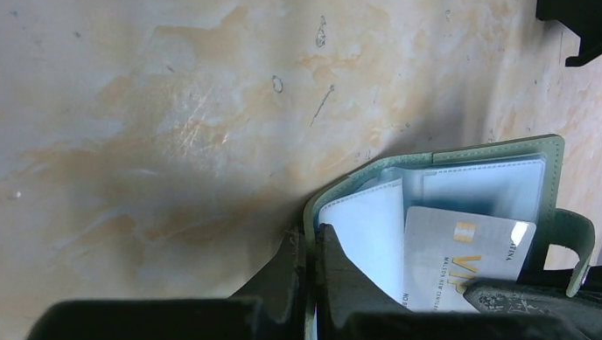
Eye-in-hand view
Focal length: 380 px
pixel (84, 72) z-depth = 10 centimetres
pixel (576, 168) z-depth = 37 centimetres
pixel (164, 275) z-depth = 12 centimetres
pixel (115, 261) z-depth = 11 centimetres
